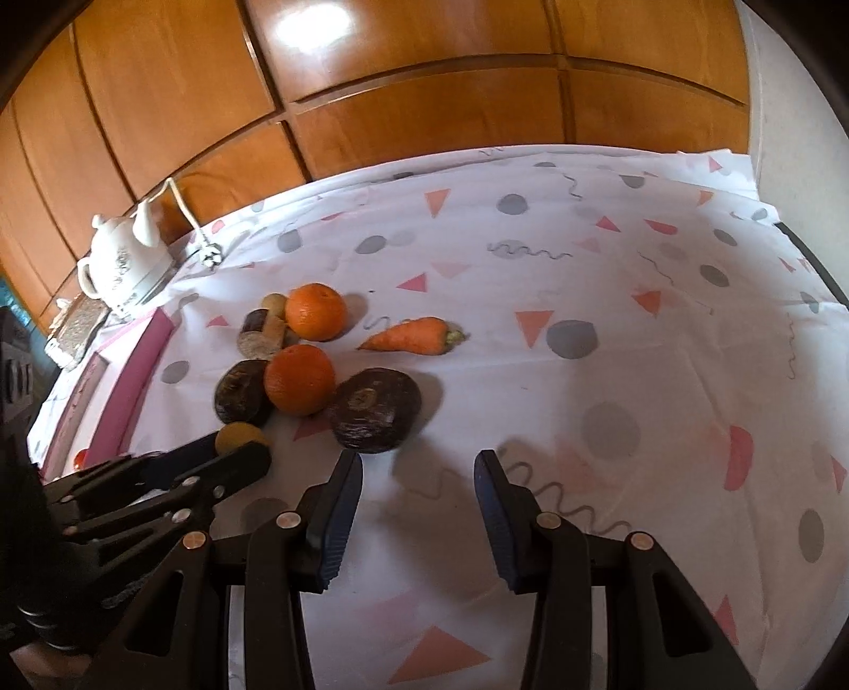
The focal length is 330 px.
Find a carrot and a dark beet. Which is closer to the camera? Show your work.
Carrot: pixel (423, 336), depth ≈ 17.2 cm
Dark beet: pixel (372, 411), depth ≈ 13.9 cm
Compare the depths: 13.9 < 17.2
Closer to the camera: dark beet
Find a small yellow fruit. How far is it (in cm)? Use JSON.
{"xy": [234, 434], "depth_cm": 14.7}
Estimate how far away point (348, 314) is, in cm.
22.3
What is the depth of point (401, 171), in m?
0.380
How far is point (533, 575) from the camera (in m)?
0.062
